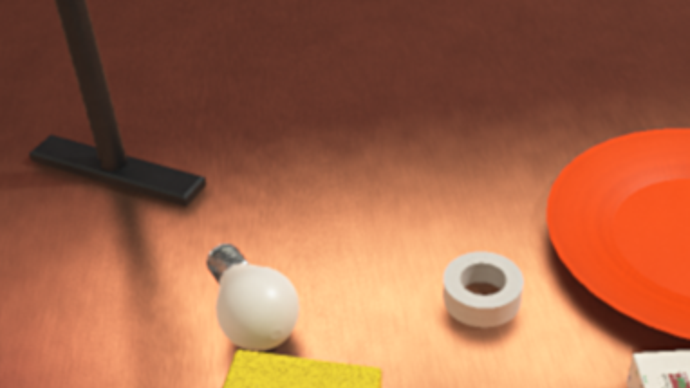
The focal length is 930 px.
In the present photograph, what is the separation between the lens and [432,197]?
74.1 cm

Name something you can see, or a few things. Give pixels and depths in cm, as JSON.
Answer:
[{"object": "bulb", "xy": [251, 300], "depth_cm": 59.2}]

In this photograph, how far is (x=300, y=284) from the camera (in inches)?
26.51

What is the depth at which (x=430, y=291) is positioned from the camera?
66.1 centimetres

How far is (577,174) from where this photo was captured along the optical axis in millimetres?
731

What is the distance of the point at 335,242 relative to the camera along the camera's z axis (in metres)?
0.71
